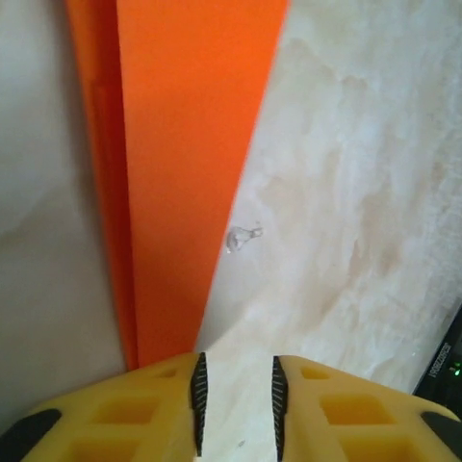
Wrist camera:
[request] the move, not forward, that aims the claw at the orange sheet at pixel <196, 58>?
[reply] Left by 0.7 cm, then up by 7.1 cm
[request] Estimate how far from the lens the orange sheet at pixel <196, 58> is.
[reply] 6.3 cm
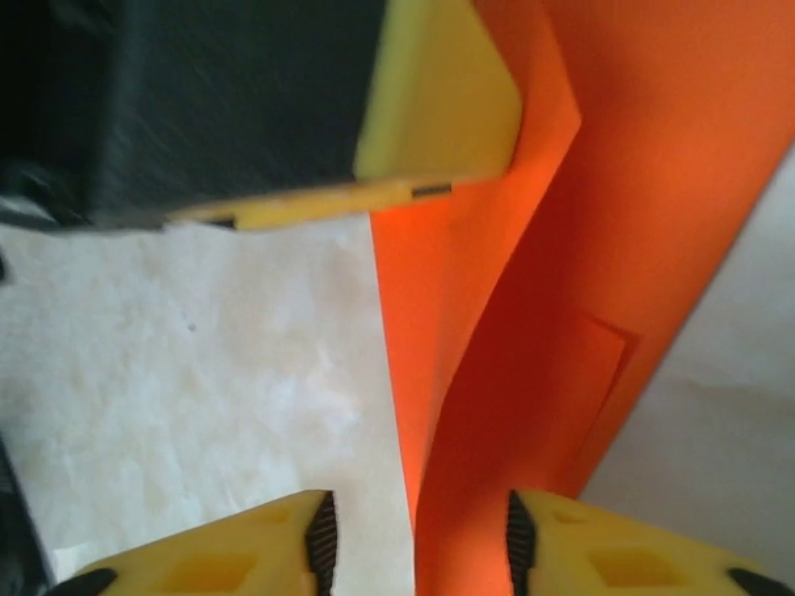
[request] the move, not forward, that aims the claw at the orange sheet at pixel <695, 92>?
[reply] Right by 5.3 cm, then up by 6.9 cm
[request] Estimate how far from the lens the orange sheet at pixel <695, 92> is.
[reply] 9.9 cm
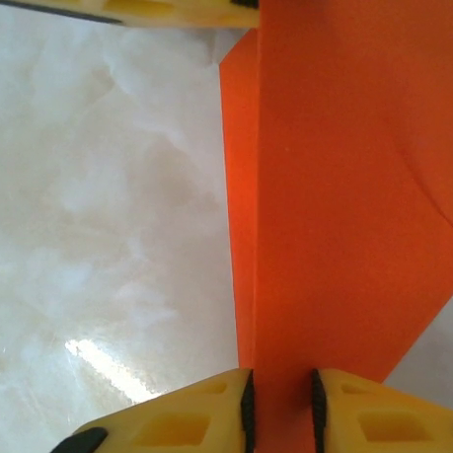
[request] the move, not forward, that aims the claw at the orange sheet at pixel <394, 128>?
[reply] Right by 3.0 cm, then up by 5.4 cm
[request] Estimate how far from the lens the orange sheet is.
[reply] 10.6 cm
